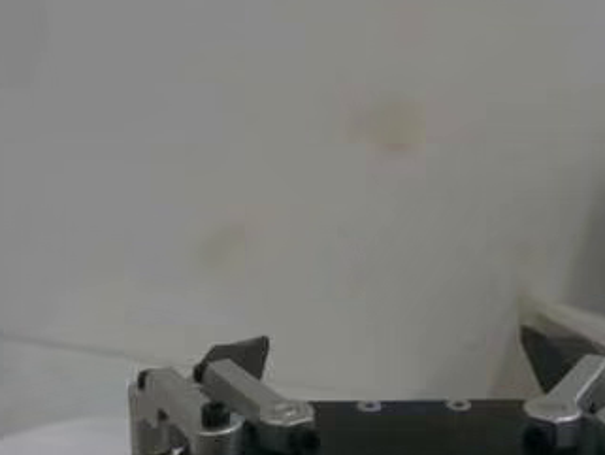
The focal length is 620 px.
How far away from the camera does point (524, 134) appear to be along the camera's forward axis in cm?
76.0

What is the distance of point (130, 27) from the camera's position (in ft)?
2.264

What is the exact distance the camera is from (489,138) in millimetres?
754

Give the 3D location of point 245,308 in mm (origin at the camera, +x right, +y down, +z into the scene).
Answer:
(-63, 93, 736)

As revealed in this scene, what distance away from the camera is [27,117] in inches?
26.99

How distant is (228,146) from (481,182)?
31.1 centimetres

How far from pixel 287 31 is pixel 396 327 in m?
0.376

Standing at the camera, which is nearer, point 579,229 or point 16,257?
point 16,257

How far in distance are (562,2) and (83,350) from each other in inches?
27.64

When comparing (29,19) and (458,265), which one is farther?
(458,265)

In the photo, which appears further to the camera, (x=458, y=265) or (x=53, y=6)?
(x=458, y=265)

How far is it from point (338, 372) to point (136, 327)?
239 millimetres

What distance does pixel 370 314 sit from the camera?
2.481 ft

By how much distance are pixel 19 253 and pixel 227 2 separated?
0.352 meters

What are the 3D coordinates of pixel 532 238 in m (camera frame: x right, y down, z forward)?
(0.297, 0.015, 0.775)

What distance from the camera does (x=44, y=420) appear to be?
0.528 m

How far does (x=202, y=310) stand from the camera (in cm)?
72.9

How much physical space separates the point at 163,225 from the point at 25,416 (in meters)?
0.251

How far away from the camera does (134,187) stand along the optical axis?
27.81 inches

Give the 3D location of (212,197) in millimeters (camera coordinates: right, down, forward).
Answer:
(-100, -35, 718)

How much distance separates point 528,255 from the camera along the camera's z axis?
0.777 metres
